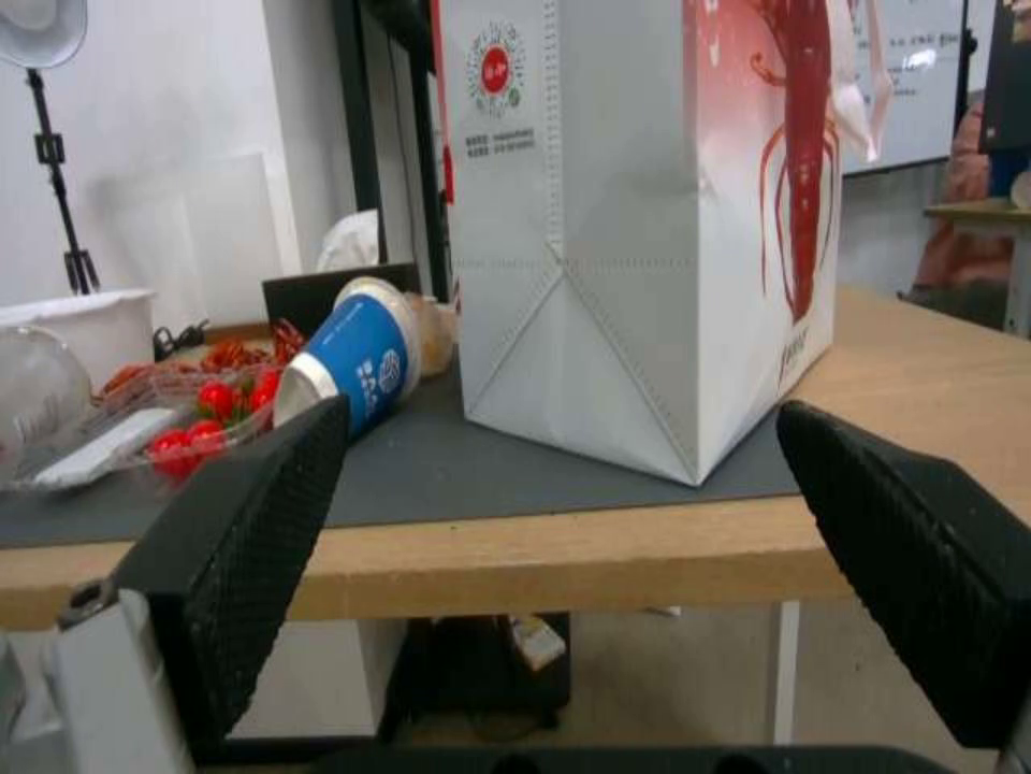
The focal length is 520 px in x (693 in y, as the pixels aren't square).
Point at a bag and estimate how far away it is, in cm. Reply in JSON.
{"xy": [645, 237], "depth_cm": 26.5}
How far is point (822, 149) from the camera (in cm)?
34.0
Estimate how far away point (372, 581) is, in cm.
23.7
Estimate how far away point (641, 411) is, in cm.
28.3
